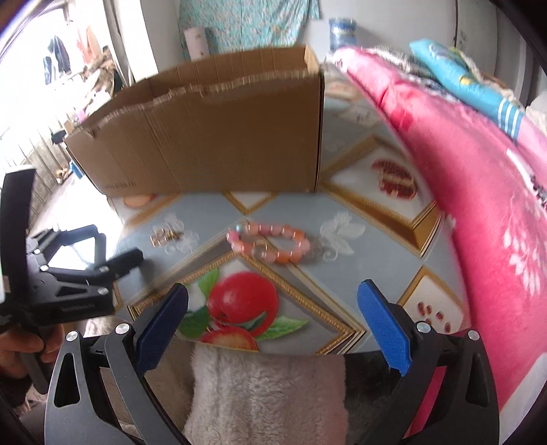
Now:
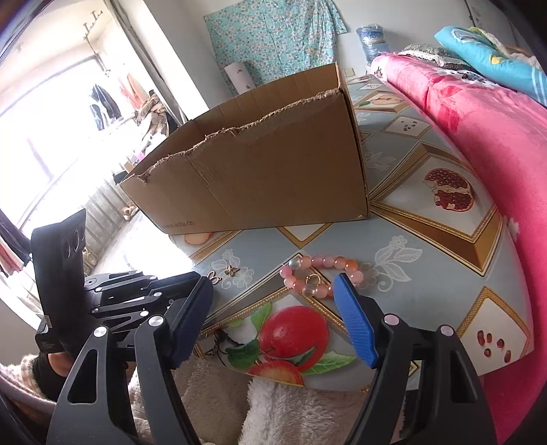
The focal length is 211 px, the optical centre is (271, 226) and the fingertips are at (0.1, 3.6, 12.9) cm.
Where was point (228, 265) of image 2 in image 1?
[171, 229]
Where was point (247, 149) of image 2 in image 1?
[211, 111]
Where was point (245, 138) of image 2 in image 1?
[213, 100]
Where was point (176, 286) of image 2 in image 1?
[121, 260]
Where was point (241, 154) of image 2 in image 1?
[203, 116]
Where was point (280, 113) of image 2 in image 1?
[255, 82]
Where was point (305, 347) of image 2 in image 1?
[256, 312]
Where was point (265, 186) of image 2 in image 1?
[219, 150]
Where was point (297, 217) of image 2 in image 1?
[246, 185]
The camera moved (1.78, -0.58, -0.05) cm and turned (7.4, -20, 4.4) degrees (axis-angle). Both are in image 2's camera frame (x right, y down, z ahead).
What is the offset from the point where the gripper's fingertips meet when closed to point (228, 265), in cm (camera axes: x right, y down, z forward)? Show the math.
Same point in image 1: (171, 229)
Lens distortion: too large to triangulate
Depth by eye ≈ 20.7 cm
Right of the camera ≈ -4.4 cm
Down from the camera ≈ 3.9 cm
From the fingertips = (right, down, depth) − fingertips = (-4.4, 3.9, 20.7) − (0.1, 3.6, 12.9) = (-4.5, 0.3, 7.8) cm
Between the fingers? no
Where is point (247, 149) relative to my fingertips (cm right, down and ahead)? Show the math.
Same point in image 1: (211, 111)
Lens distortion: too large to triangulate
Depth by eye ≈ 14.8 cm
Right of the camera ≈ -1.8 cm
Down from the camera ≈ -5.7 cm
From the fingertips = (right, down, depth) − fingertips = (-1.8, -5.7, 14.8) − (0.1, 3.6, 12.9) = (-1.9, -9.3, 1.9) cm
Between the fingers? no
